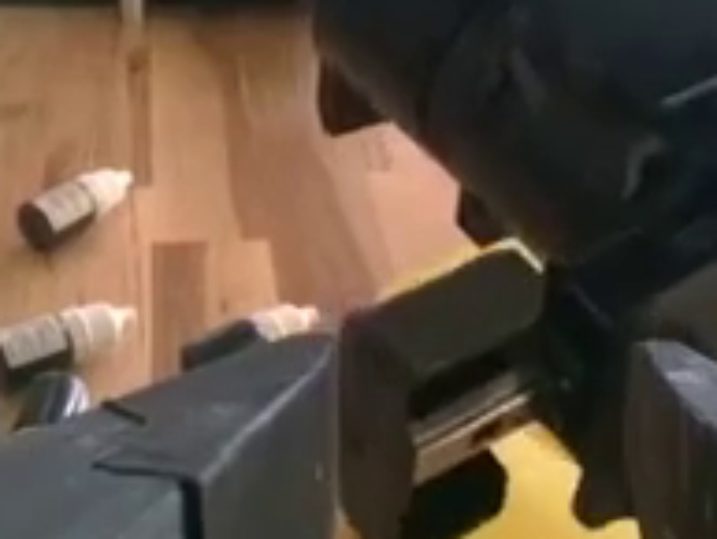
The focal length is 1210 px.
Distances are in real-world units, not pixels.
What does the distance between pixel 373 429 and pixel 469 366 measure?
0.019 metres

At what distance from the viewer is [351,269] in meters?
0.448

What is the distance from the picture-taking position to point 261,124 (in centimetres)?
53.3

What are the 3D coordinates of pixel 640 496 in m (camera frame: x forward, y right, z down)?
(0.100, 0.023, 0.018)

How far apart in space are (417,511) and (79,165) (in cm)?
32.9

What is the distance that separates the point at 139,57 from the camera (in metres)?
0.580

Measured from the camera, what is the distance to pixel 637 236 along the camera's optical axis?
0.719 ft

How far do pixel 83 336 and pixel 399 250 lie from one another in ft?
0.421

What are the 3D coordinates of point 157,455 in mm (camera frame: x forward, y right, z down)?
(71, -12, 11)

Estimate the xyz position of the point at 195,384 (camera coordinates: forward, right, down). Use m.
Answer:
(0.090, -0.012, 0.008)

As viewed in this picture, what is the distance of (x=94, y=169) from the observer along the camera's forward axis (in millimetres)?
496

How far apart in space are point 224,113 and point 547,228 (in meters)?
0.325

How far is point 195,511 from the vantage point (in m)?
0.067

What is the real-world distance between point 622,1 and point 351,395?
8.8 cm

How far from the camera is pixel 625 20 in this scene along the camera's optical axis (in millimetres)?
217

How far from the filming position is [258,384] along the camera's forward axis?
91 millimetres

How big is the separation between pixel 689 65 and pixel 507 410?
0.231 ft

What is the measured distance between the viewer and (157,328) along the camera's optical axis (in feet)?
1.355
